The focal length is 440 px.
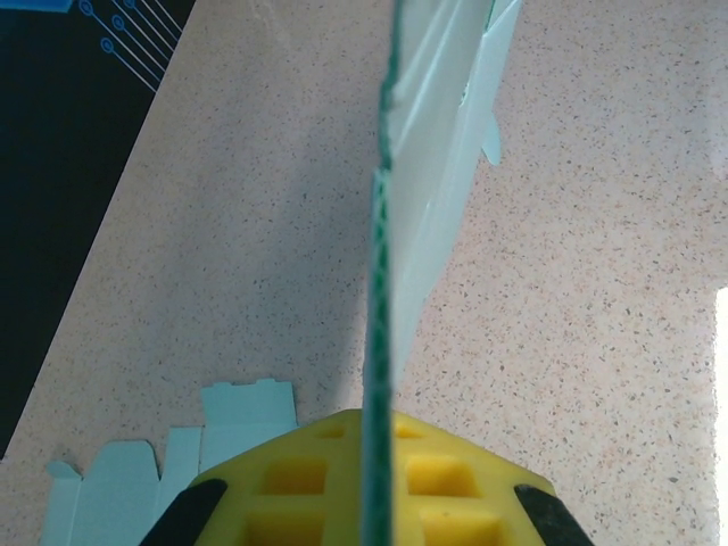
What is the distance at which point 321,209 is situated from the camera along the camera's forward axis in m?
0.478

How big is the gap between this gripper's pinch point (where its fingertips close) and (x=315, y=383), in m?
0.332

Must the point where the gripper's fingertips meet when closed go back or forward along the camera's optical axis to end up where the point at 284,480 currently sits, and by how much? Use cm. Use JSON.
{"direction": "back", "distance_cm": 2.2}

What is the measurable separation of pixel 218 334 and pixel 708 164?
482mm

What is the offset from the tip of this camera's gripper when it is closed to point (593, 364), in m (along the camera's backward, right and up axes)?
(-0.258, 0.182, -0.039)

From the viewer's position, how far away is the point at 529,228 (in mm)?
403

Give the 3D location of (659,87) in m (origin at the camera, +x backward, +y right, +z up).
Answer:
(-0.411, 0.277, 0.174)

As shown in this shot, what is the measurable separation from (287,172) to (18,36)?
0.309m

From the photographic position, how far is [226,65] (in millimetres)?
604

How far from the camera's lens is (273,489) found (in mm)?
69

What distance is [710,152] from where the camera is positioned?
14.86 inches

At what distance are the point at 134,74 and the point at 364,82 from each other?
0.321 m

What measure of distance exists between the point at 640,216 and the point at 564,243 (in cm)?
6.6

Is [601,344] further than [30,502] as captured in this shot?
No

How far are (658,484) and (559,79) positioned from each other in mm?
372

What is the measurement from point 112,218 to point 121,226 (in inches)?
0.90

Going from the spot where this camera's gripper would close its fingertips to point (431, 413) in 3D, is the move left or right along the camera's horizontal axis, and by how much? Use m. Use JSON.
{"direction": "right", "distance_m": 0.056}

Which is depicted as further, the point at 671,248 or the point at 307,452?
the point at 671,248

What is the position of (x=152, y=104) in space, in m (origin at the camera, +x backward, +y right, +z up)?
(-0.622, -0.299, 0.238)

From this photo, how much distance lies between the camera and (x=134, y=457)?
44.0 cm

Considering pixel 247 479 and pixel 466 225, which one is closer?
pixel 247 479

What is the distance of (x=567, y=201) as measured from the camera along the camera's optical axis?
401 millimetres

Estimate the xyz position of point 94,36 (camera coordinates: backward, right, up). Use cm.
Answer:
(-53.6, -32.9, 28.8)

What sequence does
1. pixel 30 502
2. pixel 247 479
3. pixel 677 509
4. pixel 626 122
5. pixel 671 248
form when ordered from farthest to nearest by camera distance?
1. pixel 30 502
2. pixel 626 122
3. pixel 671 248
4. pixel 677 509
5. pixel 247 479

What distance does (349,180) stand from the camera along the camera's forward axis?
47.9 cm

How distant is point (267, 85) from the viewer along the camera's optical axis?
1.858 feet

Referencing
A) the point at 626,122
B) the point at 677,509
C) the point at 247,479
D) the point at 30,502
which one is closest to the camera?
the point at 247,479
